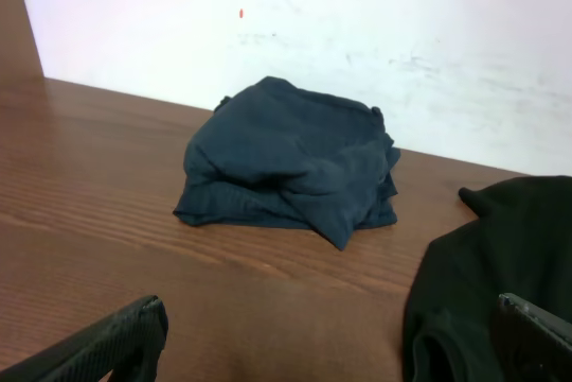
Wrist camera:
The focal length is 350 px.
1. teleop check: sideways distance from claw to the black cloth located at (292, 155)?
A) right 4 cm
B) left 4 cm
B
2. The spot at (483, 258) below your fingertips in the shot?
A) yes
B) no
B
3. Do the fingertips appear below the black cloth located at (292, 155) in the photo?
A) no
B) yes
B
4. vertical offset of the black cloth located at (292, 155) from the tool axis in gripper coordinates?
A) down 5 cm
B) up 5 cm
A
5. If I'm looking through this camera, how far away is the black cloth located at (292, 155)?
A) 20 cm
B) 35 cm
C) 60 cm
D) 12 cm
B
